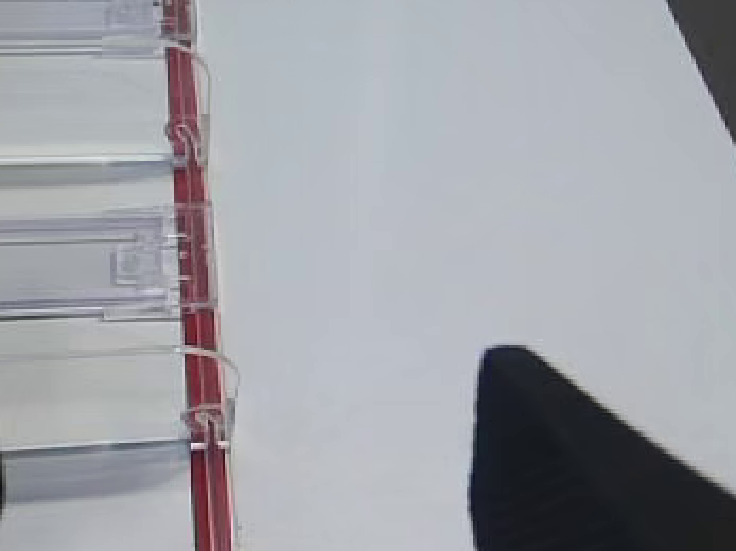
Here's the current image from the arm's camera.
Q1. The red strip at (200, 338) — how far ahead of the fingertips along the approach axis?
A1. 7.1 inches

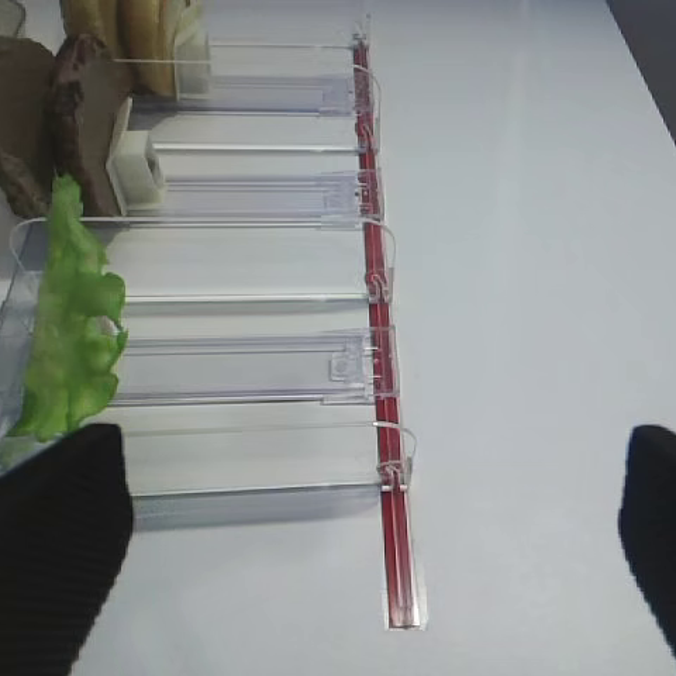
Q2. The lettuce at (68, 331) — how far ahead of the fingertips along the approach axis?
A2. 5.3 inches

